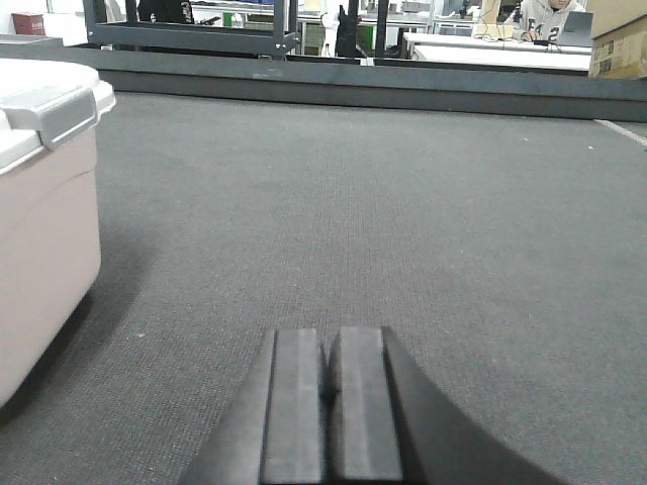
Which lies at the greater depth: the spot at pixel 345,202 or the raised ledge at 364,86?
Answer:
the raised ledge at 364,86
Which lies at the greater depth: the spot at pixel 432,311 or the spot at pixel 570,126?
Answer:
the spot at pixel 570,126
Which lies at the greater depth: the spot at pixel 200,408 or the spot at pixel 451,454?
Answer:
the spot at pixel 200,408
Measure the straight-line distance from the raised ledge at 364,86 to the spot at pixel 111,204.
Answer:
59.6cm
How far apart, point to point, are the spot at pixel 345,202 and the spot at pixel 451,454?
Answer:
48.2cm
